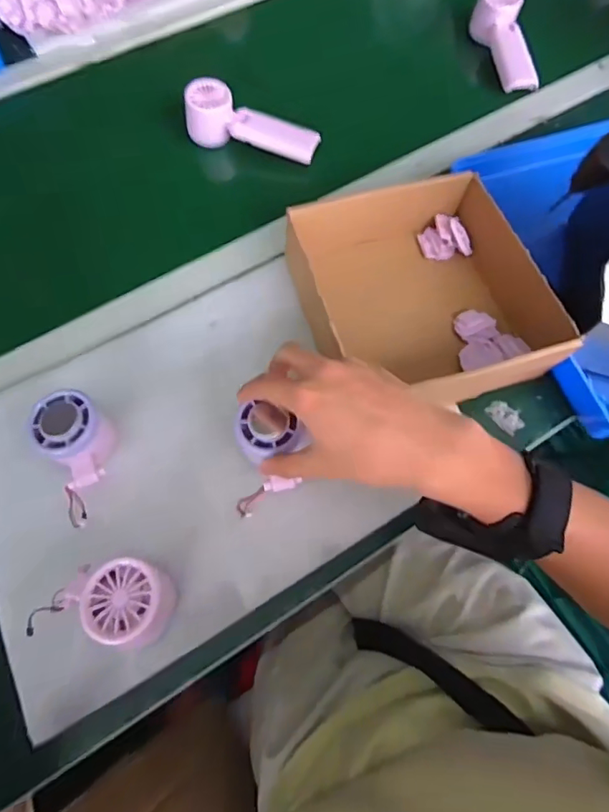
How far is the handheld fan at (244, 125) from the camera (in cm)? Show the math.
Endpoints: (183, 94), (311, 163)
Physical size ≈ 17.2 cm
Size in the image = √((311 - 183)² + (163 - 94)²) = 145 px
Focal length ≈ 490 px
Distance = focal length × physical size / size in the image = 490 × 17.2 / 145 = 58.1 cm
